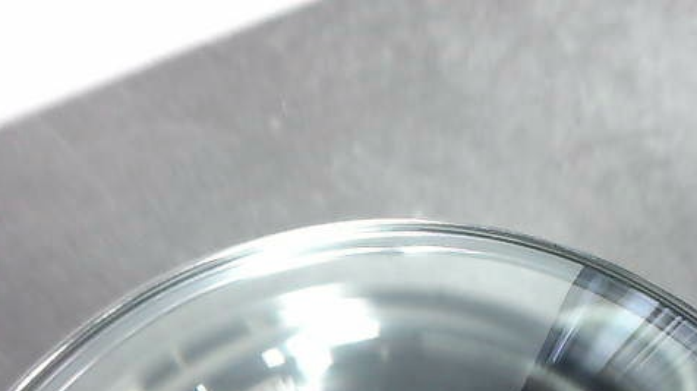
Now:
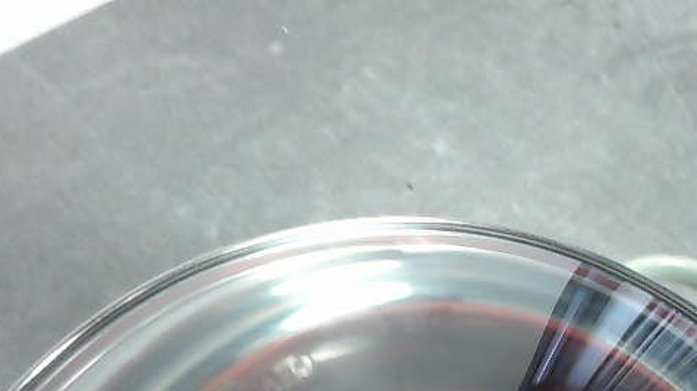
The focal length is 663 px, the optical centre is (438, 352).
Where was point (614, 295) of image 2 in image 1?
moved
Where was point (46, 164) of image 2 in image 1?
[59, 213]
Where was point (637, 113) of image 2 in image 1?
[593, 197]
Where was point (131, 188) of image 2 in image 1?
[136, 238]
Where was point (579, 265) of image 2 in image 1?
moved
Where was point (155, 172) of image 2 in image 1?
[160, 225]
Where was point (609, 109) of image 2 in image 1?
[569, 192]
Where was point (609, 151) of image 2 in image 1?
[568, 228]
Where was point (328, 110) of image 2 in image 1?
[320, 180]
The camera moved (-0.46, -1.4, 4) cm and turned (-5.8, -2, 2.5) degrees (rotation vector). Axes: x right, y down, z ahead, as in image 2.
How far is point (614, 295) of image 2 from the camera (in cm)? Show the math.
In image 1: it moved, so can't triangulate
Depth by eye ≈ 22.3 cm
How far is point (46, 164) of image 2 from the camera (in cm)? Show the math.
In image 1: (59, 213)
Lens distortion: small
Corrected for the turn = (59, 213) rotated by (5.8, 2, -2.5) degrees = (73, 161)
Shift in x = 73 - 46 = 27 px
Pixels from centre = 73 - 438 = -365 px
Depth = (focal length × move right - pixels from centre × move ahead) / shift = (663 × (-0.46) - (-365) × 4) / 27 = (-304.98 - (-1460)) / 27 = 1155.02 / 27 = 42.8 cm
